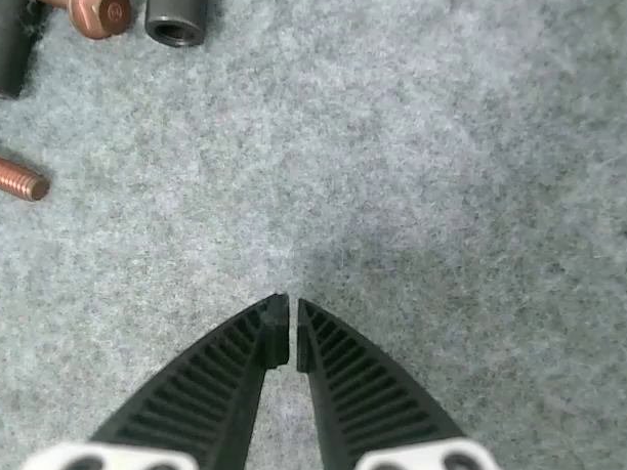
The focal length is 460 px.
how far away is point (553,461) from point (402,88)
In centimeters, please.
11.3 centimeters.
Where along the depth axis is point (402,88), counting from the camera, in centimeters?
13.8 centimeters.
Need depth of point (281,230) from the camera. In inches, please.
5.6 inches.
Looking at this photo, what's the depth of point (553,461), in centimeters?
12.4 centimeters.
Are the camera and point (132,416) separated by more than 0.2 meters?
No.
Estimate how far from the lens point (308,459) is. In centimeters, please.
13.6 centimeters.
